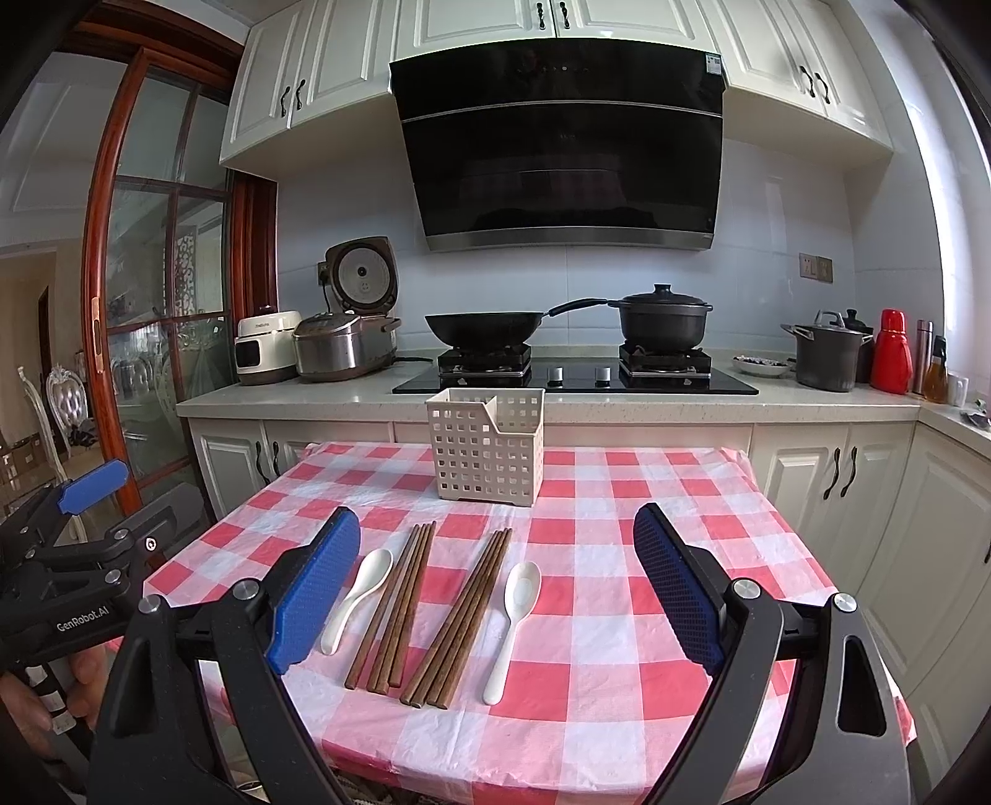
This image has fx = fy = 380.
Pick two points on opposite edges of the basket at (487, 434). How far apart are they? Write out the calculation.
Actual span ≈ 16.0 cm
Edges: (484, 500), (485, 389)
Span in pixels = sqrt((485 - 484)^2 + (500 - 389)^2) = 111 px
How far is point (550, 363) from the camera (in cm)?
105.7
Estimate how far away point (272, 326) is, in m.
1.028
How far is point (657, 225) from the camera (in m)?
0.968
